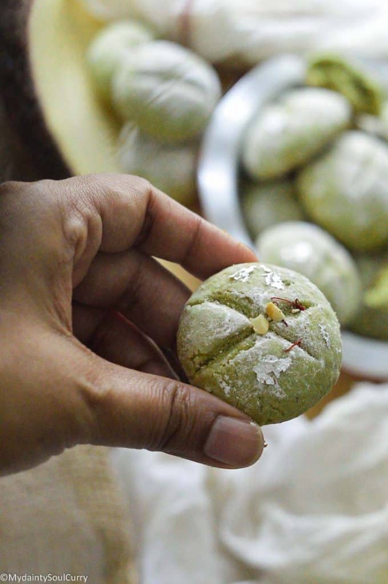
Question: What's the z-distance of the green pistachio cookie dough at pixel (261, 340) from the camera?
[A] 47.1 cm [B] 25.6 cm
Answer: B

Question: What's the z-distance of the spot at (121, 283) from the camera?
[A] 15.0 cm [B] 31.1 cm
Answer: B

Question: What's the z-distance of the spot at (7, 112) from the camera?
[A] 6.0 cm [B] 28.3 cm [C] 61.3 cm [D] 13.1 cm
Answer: B

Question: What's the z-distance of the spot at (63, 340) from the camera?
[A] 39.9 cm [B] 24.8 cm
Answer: B

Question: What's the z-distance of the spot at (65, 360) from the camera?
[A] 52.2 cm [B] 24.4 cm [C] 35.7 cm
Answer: B

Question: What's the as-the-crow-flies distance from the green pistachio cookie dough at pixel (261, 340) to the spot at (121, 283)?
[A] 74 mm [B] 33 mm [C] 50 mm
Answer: A

